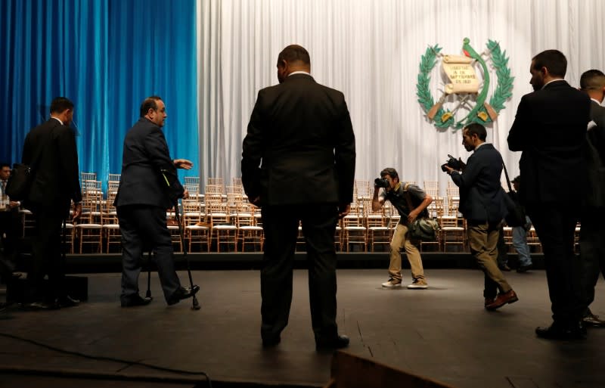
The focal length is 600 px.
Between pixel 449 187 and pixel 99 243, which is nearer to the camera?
pixel 99 243

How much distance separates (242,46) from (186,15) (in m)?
1.31

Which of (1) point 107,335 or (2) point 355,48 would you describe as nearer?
(1) point 107,335

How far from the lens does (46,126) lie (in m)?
4.16

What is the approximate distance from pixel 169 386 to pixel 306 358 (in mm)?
637

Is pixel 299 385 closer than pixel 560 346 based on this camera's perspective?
Yes

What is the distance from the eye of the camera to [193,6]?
12.4 m

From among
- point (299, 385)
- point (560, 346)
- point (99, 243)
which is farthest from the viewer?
point (99, 243)

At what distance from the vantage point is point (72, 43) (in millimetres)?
11891

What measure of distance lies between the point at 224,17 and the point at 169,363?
1108 cm

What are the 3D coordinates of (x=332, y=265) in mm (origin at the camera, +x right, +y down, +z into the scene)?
(141, 334, 2809)

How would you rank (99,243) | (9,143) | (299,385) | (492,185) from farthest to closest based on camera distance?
(9,143), (99,243), (492,185), (299,385)

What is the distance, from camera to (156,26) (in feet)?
40.6

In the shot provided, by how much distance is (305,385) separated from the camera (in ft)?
6.81

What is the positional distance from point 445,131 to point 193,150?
525 cm

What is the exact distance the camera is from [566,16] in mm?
12609

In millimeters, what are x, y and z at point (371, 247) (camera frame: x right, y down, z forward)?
(1092, 847, 9422)

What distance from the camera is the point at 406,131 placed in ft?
41.1

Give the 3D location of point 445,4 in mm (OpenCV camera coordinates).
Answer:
(3038, -4008, 12656)

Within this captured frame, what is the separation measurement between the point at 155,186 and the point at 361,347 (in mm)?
2057

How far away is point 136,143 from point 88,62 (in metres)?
8.69

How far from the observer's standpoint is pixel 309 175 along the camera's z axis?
9.00 ft

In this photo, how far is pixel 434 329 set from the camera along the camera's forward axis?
330cm
